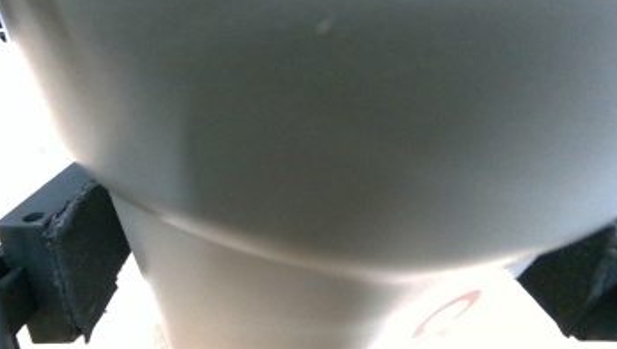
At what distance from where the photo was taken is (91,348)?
0.506 feet

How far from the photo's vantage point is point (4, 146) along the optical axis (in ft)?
0.784

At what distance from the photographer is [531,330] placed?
200mm

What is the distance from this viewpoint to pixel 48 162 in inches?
9.10

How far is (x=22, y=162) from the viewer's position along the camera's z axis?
0.231 meters

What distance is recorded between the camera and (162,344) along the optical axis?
16.1cm

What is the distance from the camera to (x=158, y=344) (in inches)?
6.32
